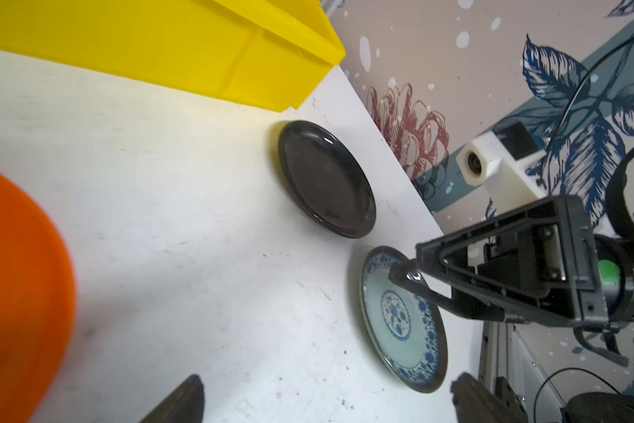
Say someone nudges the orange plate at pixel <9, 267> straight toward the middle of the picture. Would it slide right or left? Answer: right
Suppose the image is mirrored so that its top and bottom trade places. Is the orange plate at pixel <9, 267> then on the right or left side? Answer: left
